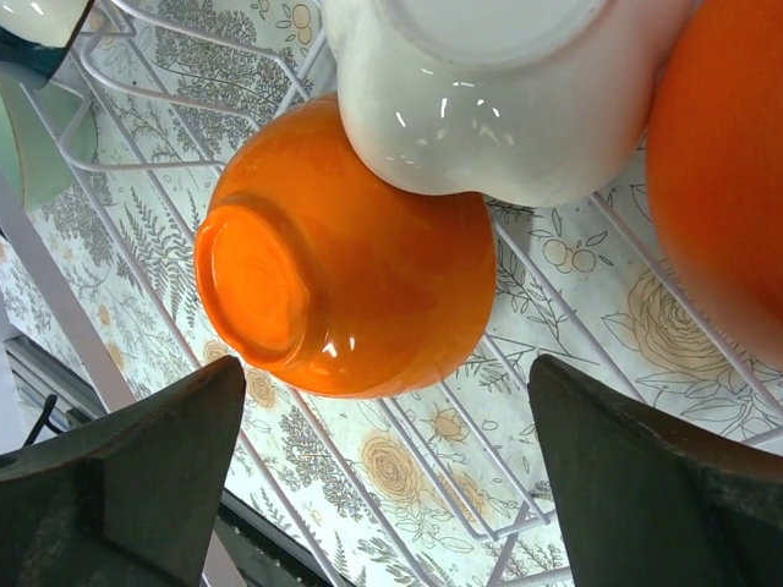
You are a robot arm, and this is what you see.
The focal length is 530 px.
Answer with one object name: which is closer to the gripper's fingertips, the white bowl at column 493, row 91 or the orange bowl at column 346, row 263?
Answer:
the orange bowl
From what you can see on screen, is the orange bowl at column 346, row 263 up or down from the pale green bowl at column 39, row 164?
Answer:
down
Where is the white bowl at column 493, row 91 relative to the pale green bowl at column 39, row 164 in the image, left or right?
Answer:
right
is the pale green bowl at column 39, row 164 closer to the camera than the white bowl at column 493, row 91 or farther? one word please
Answer:
farther
